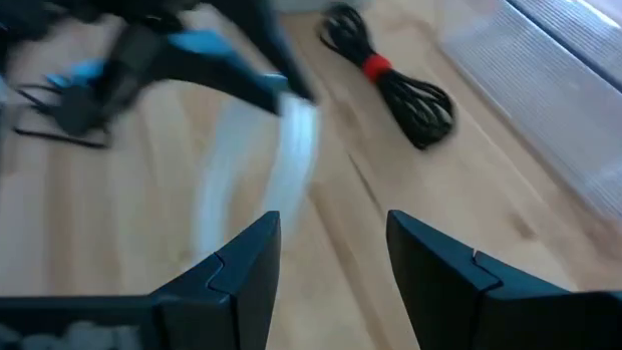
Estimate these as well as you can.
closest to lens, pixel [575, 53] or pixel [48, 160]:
Pixel [575, 53]
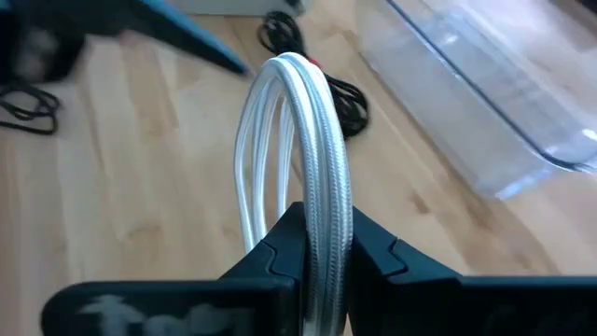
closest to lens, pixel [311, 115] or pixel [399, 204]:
Pixel [311, 115]
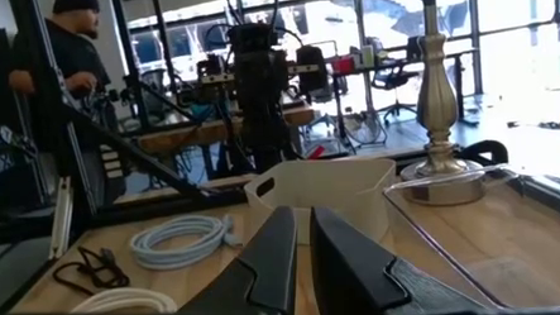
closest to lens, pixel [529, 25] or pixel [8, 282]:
Pixel [8, 282]
